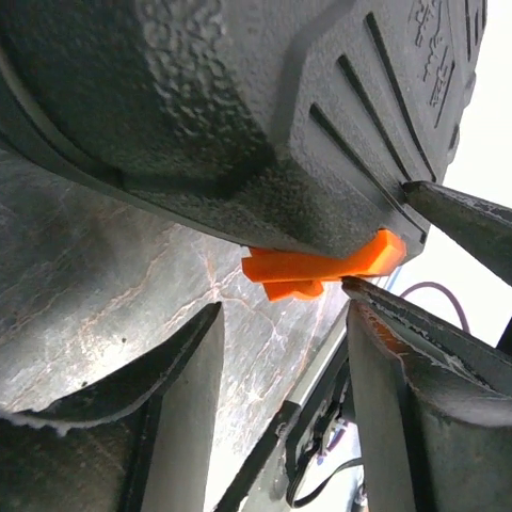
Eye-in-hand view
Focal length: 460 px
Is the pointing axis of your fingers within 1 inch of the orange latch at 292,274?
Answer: Yes
